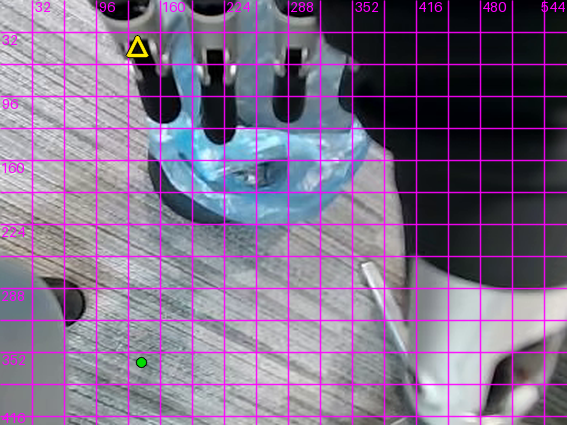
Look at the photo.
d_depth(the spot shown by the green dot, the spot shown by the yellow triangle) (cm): 40.3
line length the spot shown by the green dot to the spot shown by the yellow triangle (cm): 48.4
